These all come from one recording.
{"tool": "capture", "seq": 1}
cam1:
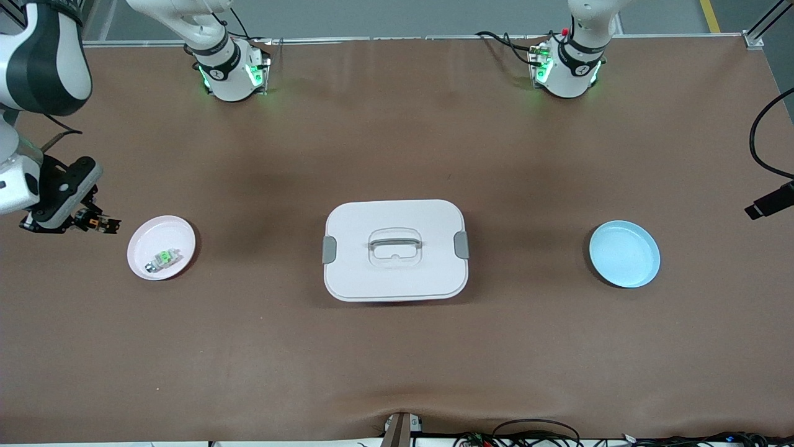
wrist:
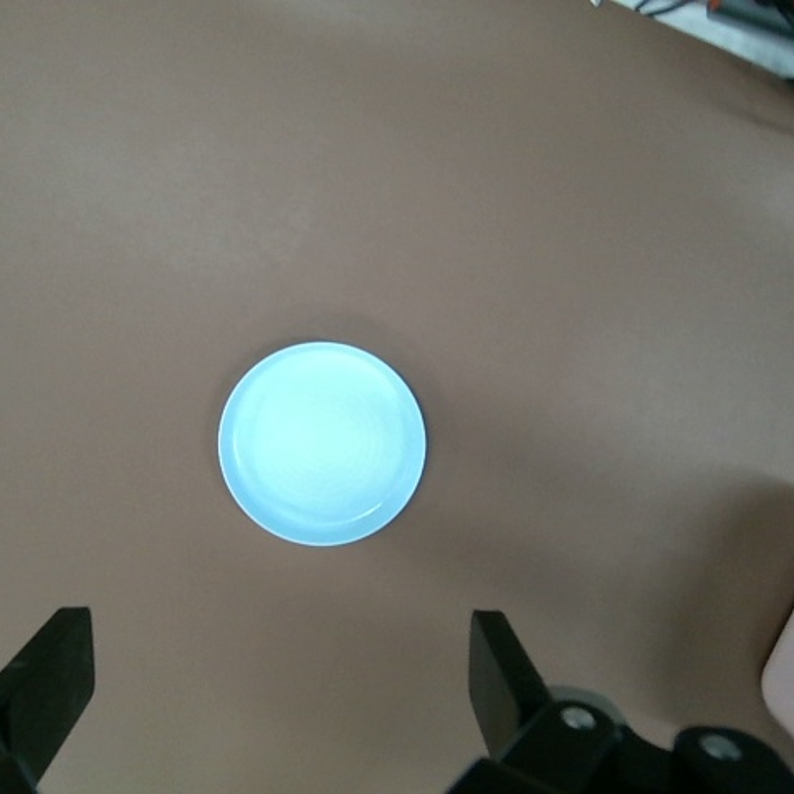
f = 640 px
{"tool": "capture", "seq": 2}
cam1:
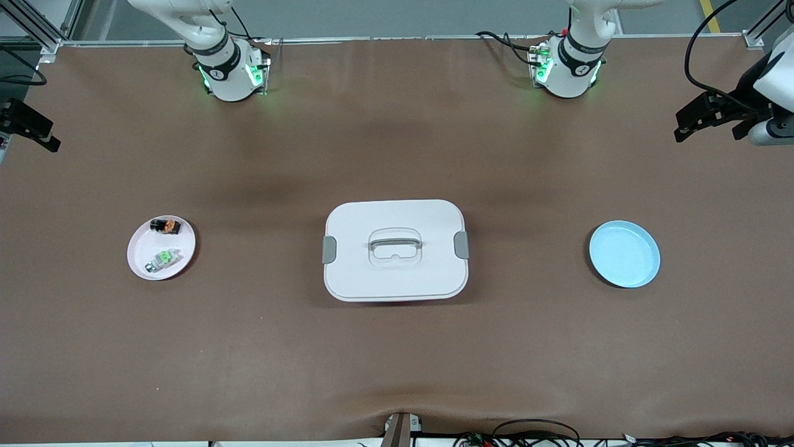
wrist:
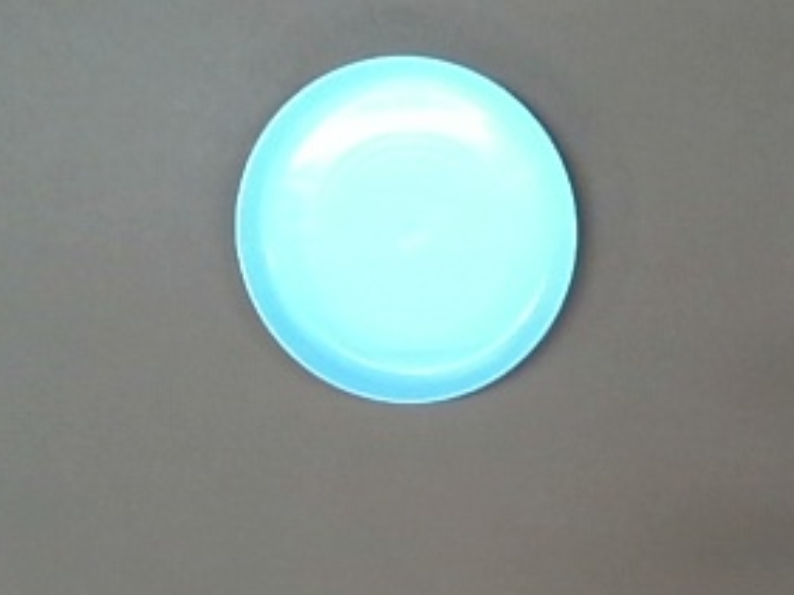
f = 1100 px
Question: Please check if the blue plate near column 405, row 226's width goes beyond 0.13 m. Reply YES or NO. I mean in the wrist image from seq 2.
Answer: YES

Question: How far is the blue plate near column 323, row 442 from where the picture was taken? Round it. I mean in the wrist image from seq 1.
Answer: 0.59 m

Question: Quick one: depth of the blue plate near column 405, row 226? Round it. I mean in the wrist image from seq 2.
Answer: 0.60 m

